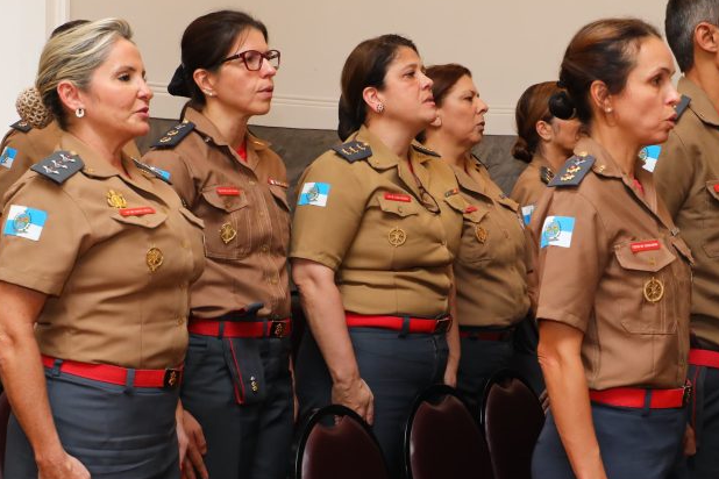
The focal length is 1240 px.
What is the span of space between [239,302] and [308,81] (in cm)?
263

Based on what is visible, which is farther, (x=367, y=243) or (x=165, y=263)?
(x=367, y=243)

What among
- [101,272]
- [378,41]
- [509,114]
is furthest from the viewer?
[509,114]

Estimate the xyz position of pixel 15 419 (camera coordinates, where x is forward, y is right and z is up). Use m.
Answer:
(2.22, -0.60, -0.32)

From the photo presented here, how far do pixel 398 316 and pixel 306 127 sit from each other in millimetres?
2244

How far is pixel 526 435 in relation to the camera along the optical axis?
2.98m

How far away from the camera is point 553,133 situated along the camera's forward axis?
441cm

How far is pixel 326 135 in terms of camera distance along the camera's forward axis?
5.31 meters

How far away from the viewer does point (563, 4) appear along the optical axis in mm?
6373

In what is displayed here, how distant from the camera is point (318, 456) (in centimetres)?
237

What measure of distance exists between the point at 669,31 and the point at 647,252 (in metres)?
0.82

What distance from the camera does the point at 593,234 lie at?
214cm

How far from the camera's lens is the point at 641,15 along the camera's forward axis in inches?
255

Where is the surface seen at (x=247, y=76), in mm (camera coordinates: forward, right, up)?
(3011, -270, 395)

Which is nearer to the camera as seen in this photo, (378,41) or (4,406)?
(4,406)

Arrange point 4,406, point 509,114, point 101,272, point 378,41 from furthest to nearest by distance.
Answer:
point 509,114 > point 378,41 > point 4,406 > point 101,272

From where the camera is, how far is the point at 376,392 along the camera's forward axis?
10.2ft

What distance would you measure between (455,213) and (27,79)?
67.3 inches

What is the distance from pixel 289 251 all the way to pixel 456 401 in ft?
2.04

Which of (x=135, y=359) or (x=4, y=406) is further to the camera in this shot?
(x=4, y=406)

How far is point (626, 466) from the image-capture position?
2.15 meters

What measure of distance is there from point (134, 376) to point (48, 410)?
0.15 meters

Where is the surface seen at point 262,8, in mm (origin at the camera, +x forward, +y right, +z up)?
(5132, -399, 952)
